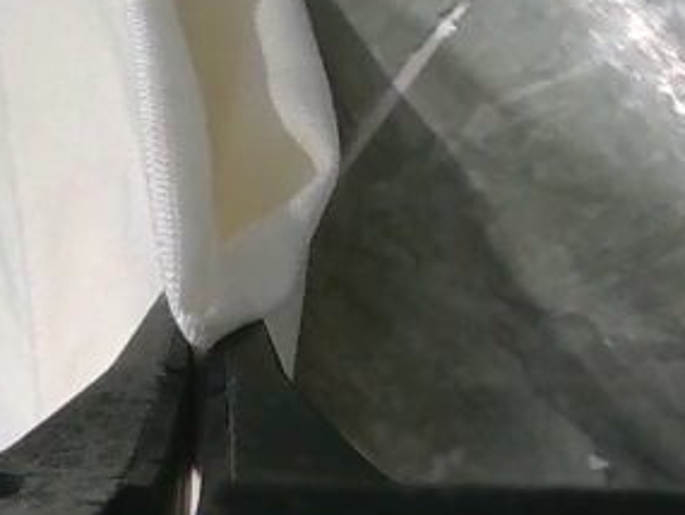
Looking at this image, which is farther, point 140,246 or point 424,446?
point 140,246

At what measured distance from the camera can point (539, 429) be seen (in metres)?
0.161

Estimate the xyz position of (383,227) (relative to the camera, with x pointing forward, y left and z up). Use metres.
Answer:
(0.177, -0.007, 0.006)

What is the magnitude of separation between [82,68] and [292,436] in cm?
16.4

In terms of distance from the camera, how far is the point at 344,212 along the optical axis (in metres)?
0.184

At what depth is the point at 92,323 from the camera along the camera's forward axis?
243mm

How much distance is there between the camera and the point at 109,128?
223mm

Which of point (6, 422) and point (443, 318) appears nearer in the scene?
point (443, 318)

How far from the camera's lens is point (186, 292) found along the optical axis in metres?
0.131

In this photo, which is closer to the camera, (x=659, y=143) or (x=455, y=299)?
(x=659, y=143)

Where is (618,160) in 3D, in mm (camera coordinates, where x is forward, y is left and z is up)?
(140, -39, 14)

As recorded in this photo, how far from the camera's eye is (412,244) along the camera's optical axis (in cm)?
17.2

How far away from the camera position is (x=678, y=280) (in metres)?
0.137

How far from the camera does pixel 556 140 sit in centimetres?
14.7

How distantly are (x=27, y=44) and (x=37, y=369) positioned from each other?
9.4 centimetres

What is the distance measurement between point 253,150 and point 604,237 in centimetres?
5.7

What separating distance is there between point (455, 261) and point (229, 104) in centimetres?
4.7

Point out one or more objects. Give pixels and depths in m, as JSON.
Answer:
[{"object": "hemmed cloth", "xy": [58, 104], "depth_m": 0.239}]
